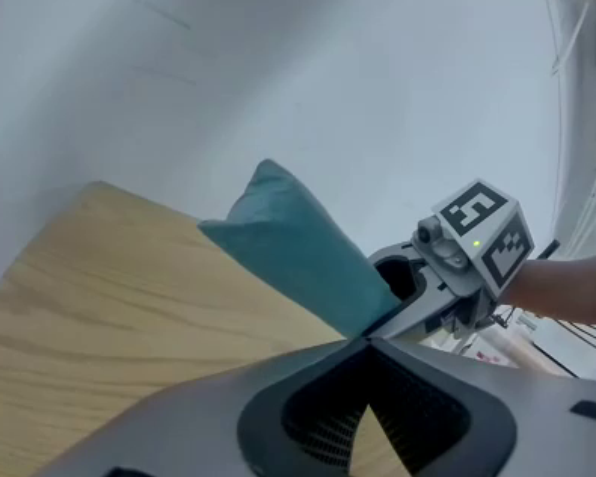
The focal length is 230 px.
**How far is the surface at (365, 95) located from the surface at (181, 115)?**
roughly 331 millimeters

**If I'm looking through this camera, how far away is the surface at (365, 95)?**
roughly 392 millimeters

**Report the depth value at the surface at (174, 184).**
roughly 358 millimeters

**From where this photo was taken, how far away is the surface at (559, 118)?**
roughly 722 millimeters

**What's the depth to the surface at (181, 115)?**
roughly 312 millimeters

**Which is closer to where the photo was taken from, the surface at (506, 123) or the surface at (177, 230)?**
the surface at (177, 230)

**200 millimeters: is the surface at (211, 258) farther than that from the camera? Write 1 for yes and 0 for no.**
1

